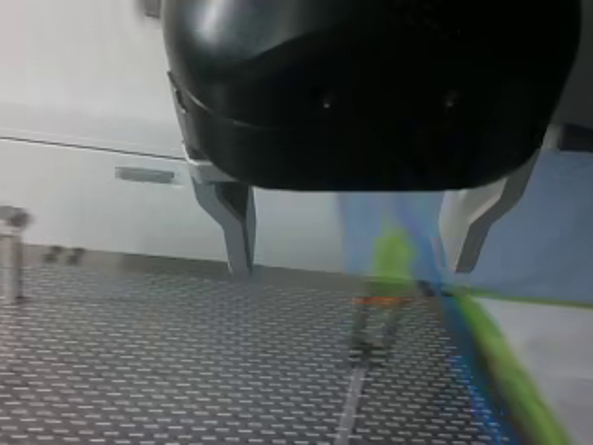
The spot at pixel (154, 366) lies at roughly 56.4 cm from the camera.
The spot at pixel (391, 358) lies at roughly 63.9 cm from the camera.
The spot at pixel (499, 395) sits 60.0 cm from the camera.
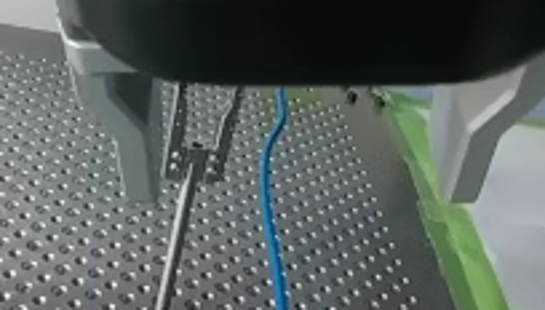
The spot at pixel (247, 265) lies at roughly 53.9 cm from the camera.
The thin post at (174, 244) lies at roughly 43.8 cm from the camera.
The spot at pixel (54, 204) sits 54.9 cm from the camera.
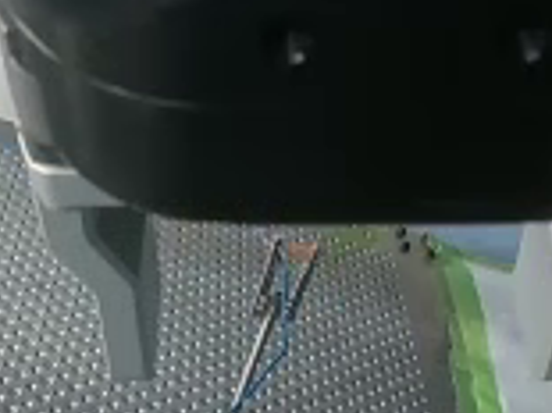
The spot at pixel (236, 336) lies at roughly 90.8 cm from the camera.
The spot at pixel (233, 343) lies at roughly 89.5 cm from the camera.
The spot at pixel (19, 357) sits 79.4 cm from the camera.
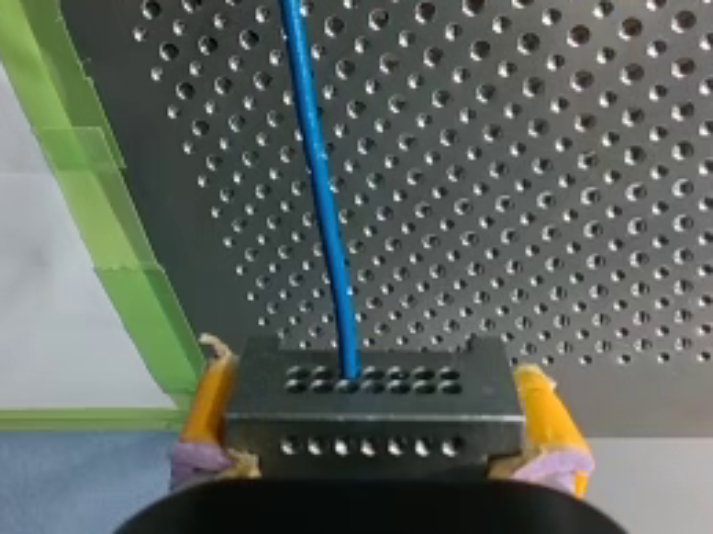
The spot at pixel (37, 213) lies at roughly 46.6 cm from the camera.
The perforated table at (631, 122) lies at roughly 36.3 cm from the camera.
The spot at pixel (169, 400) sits 56.3 cm from the camera.
